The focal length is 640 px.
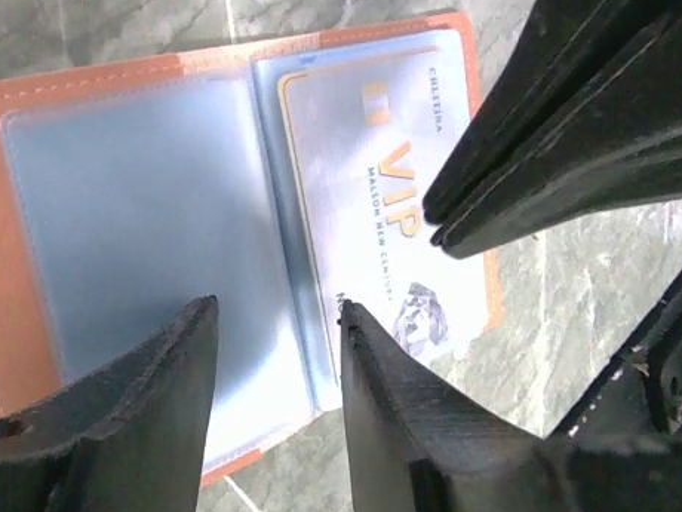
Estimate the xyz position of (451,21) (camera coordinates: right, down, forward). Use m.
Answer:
(0.034, -0.073, 0.198)

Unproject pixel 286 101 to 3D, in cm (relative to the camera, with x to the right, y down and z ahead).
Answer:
(-1.4, -3.8, 15.8)

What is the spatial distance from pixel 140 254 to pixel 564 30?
97 mm

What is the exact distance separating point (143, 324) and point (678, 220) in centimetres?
27.3

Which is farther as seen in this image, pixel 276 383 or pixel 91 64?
pixel 276 383

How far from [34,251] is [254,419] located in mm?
72

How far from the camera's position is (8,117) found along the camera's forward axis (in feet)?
0.399

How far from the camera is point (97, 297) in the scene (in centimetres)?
13.7

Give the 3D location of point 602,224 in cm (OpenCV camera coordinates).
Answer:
(10.9, -1.3, 27.5)

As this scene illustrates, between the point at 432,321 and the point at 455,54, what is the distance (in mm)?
81

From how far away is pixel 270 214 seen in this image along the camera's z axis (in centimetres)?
16.1

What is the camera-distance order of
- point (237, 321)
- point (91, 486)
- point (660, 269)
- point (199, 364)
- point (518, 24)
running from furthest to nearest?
point (660, 269) > point (518, 24) > point (237, 321) > point (199, 364) > point (91, 486)

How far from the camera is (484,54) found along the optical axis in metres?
0.211

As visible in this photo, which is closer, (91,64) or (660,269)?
(91,64)

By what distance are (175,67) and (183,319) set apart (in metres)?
0.058

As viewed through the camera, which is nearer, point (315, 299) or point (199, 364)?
point (199, 364)

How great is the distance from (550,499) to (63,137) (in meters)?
0.121

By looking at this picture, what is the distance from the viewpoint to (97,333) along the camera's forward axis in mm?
138

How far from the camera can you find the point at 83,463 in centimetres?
6.1

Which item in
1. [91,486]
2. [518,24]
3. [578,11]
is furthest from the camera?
[518,24]

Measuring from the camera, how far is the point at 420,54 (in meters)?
0.183

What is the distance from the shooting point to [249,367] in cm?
16.5

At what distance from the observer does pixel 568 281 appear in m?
0.264
